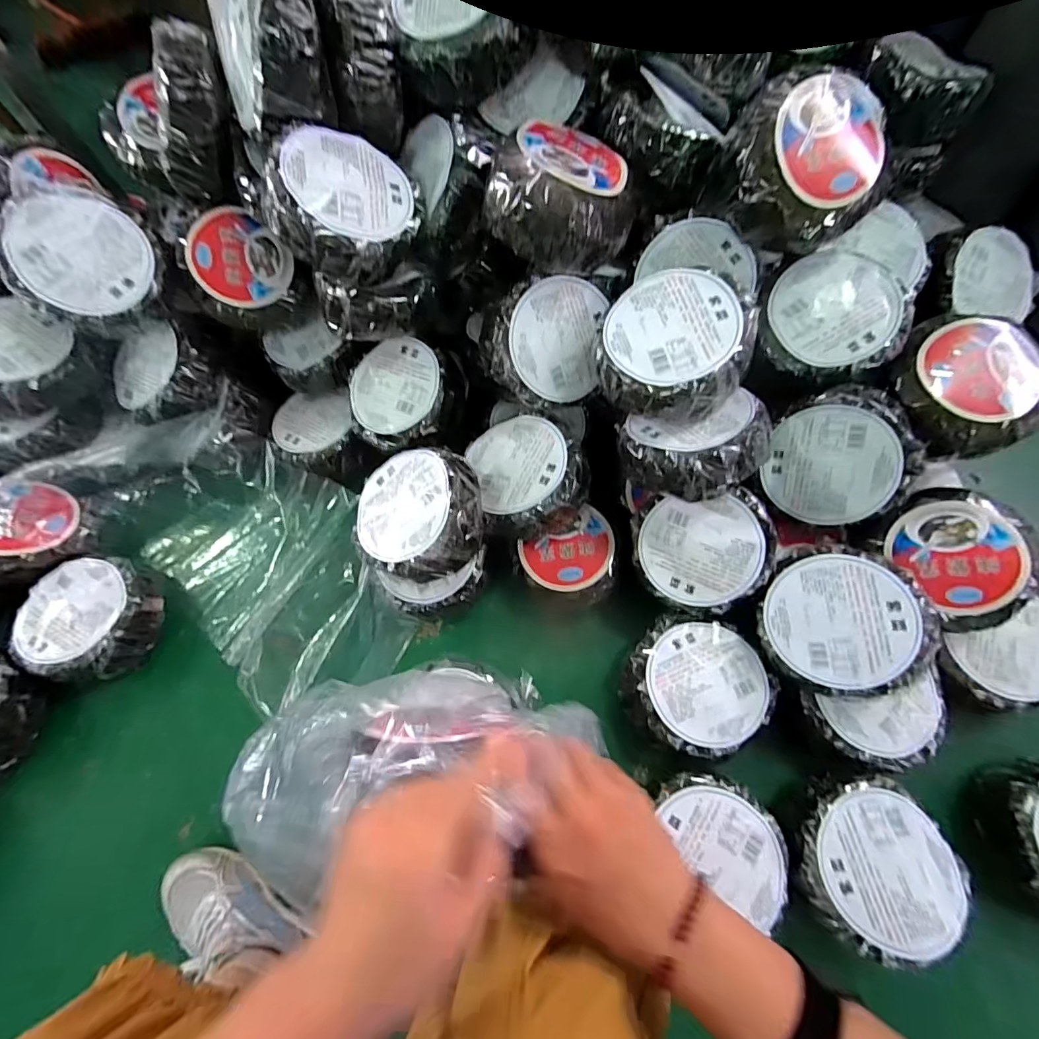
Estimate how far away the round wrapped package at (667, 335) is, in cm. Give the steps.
Edge pixels: (597, 343), (755, 343)
Physical size ~ 19.3 cm
Size in the image = 755 - 597 = 158 px
Focal length ~ 490 px
Distance from the camera = focal length * physical size / size in the image = 490 * 19.3 / 158 = 59.9 cm
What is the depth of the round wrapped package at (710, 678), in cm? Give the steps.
Edge pixels: (625, 684), (776, 684)
Physical size ~ 20.5 cm
Size in the image = 776 - 625 = 151 px
Distance from the camera = focal length * physical size / size in the image = 490 * 20.5 / 151 = 66.5 cm
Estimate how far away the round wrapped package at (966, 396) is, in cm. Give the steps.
Edge pixels: (893, 387), (1038, 387)
Physical size ~ 18.8 cm
Size in the image = 1038 - 893 = 145 px
Distance from the camera = focal length * physical size / size in the image = 490 * 18.8 / 145 = 63.5 cm
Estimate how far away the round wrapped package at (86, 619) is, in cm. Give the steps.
Edge pixels: (13, 619), (164, 619)
Physical size ~ 22.8 cm
Size in the image = 164 - 13 = 151 px
Distance from the camera = focal length * physical size / size in the image = 490 * 22.8 / 151 = 74.0 cm
